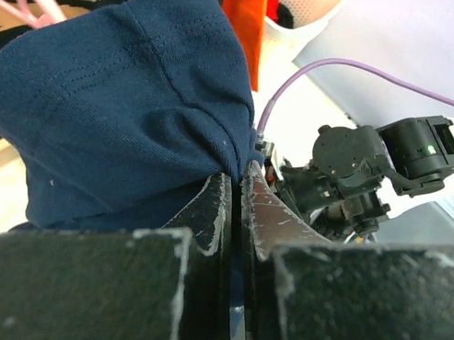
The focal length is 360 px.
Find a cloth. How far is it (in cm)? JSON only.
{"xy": [121, 102], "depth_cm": 13.0}
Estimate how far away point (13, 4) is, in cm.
47.5
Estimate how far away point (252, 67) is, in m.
0.469
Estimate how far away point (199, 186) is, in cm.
13.5
